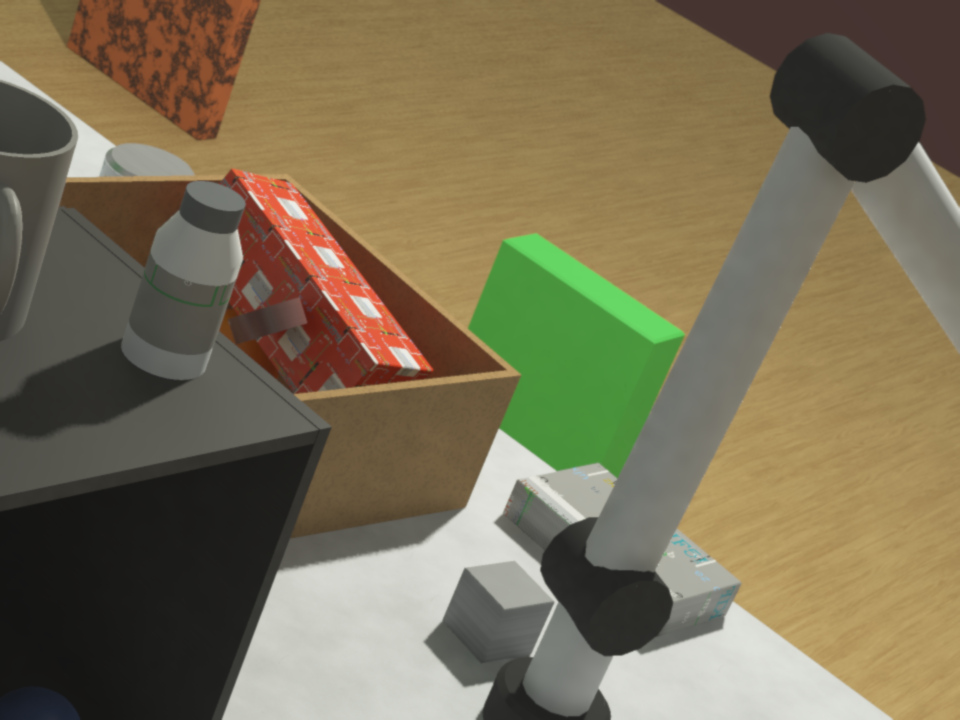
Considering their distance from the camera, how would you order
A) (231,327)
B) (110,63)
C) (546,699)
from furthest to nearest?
1. (110,63)
2. (231,327)
3. (546,699)

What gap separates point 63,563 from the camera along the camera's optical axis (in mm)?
1189

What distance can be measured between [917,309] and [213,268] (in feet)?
13.351

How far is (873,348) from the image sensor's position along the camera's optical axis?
4.578 meters

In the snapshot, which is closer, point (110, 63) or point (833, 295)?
point (110, 63)

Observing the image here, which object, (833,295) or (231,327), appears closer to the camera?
(231,327)

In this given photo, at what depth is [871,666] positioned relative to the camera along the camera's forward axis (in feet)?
10.995

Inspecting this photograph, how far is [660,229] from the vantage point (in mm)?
4755

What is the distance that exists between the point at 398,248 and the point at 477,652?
2.800 meters

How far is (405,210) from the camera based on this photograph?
4320 mm

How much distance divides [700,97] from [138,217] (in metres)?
4.342

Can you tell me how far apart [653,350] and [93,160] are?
1.131m

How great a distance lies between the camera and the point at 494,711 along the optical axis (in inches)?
51.17

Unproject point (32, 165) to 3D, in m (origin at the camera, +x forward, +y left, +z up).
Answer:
(0.952, 0.208, 0.091)

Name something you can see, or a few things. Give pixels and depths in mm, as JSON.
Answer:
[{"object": "block", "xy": [498, 611], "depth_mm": 1357}]

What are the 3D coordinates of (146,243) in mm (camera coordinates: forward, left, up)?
(1594, 260, 91)

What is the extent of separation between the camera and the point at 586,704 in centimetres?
129.7

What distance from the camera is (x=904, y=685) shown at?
333.6cm
